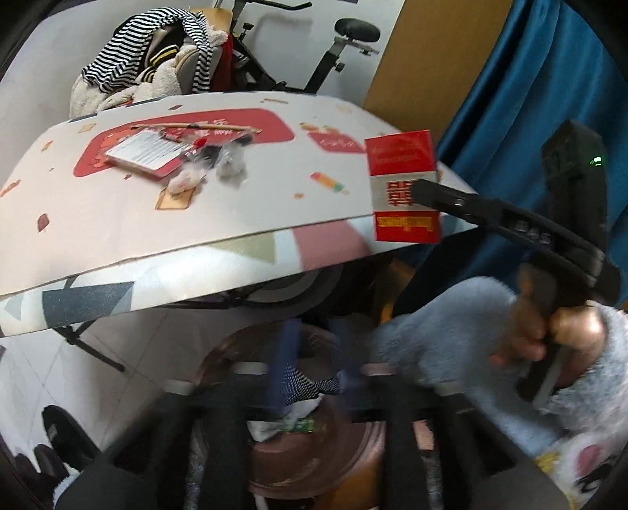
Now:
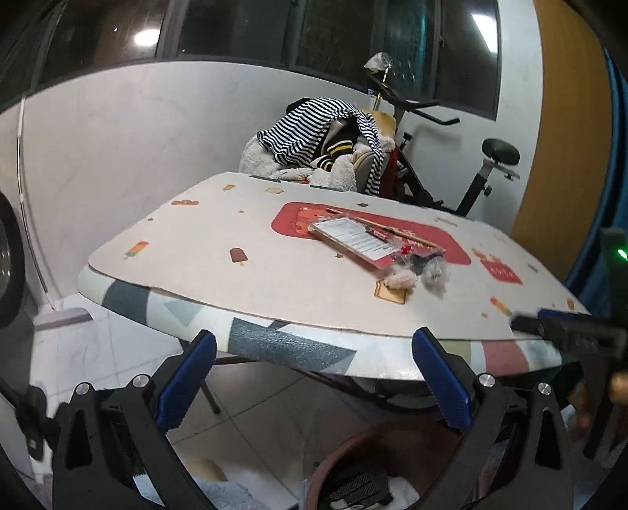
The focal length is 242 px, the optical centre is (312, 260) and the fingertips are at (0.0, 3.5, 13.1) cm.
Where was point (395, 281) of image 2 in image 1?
[173, 184]
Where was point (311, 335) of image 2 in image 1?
[95, 280]
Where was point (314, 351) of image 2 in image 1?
[100, 296]
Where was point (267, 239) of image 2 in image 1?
[68, 189]
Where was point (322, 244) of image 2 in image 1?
[115, 170]
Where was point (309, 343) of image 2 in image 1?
[95, 289]
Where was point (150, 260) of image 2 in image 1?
out of view
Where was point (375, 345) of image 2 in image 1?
[153, 268]
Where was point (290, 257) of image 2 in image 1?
[83, 201]
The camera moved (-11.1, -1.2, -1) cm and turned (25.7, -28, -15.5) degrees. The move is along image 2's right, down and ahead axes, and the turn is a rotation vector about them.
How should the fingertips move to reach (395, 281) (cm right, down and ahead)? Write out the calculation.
In image 1: (173, 184)
Lens distortion: too large to triangulate
Estimated depth ≈ 28.4 cm
Right of the camera ≈ 10.3 cm
Down from the camera ≈ 2.5 cm
Offset = (right, down, depth) − fingertips = (10.3, 2.5, 28.4) − (0.0, 3.5, 13.1) = (10.3, -1.0, 15.3) cm
Between the fingers? no
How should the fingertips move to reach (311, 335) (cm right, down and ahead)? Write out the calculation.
In image 1: (95, 280)
Lens distortion: too large to triangulate
Estimated depth ≈ 21.8 cm
Right of the camera = (x − centre x) × depth / focal length = (311 − 312) × 21.8 / 242 = -0.1 cm
Down from the camera = (y − centre y) × depth / focal length = (335 − 260) × 21.8 / 242 = 6.8 cm
Offset = (right, down, depth) − fingertips = (-0.1, 6.8, 21.8) − (0.0, 3.5, 13.1) = (-0.1, 3.3, 8.7) cm
Between the fingers? no
